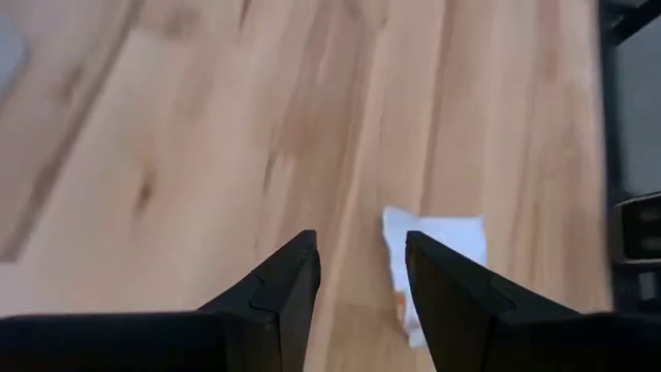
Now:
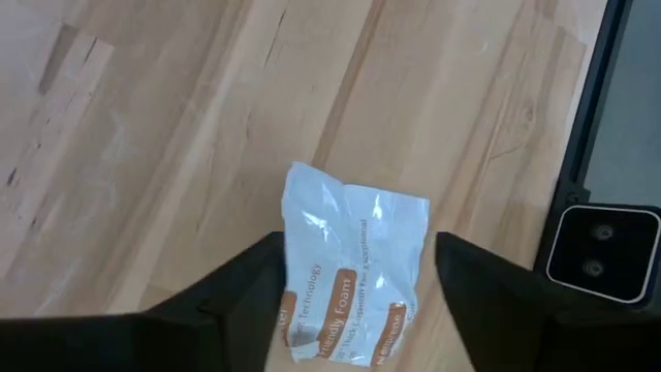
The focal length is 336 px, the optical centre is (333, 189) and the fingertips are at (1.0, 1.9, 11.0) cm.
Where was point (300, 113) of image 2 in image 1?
[404, 172]
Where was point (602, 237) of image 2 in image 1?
[648, 219]
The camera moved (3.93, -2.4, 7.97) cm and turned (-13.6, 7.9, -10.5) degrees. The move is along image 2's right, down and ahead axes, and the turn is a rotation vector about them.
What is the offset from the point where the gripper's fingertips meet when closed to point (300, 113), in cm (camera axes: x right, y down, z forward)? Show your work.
Match in image 1: (404, 172)
Lens distortion: small
Without the rotation = (404, 172) rotated by (13.6, -7.9, 10.5) degrees = (368, 101)
Disparity in x = 368 − 300 = 68 px
Pixels from centre = 368 − 333 = 35 px
Depth = (focal length × move right − pixels from centre × move ahead) / disparity = (336 × 3.93 − 35 × 7.97) / 68 = (1320.48 − 278.95) / 68 = 1041.53 / 68 = 15.3 cm
Right of the camera = (x − centre x) × depth / focal length = (300 − 333) × 15.3 / 336 = -1.5 cm
Down from the camera = (y − centre y) × depth / focal length = (113 − 189) × 15.3 / 336 = -3.5 cm
Offset = (right, down, depth) − fingertips = (-1.5, -3.5, 15.3) − (1.0, 1.9, 11.0) = (-2.5, -5.4, 4.3) cm
Between the fingers? no
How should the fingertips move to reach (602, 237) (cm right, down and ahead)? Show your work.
Match in image 1: (648, 219)
Lens distortion: small
Without the rotation = (648, 219) rotated by (13.6, -7.9, 10.5) degrees = (566, 187)
Disparity in y = 187 − 237 = -50 px
Pixels from centre = 187 − 189 = -2 px
Depth = (focal length × move down − pixels from centre × move ahead) / disparity = (336 × (-2.4) − (-2) × 7.97) / (-50) = (-806.4 − (-15.94)) / (-50) = -790.46 / (-50) = 15.8 cm
Right of the camera ≈ 12.9 cm
Down from the camera ≈ 2.3 cm
Offset = (right, down, depth) − fingertips = (12.9, 2.3, 15.8) − (1.0, 1.9, 11.0) = (11.9, 0.4, 4.8) cm
Between the fingers? no
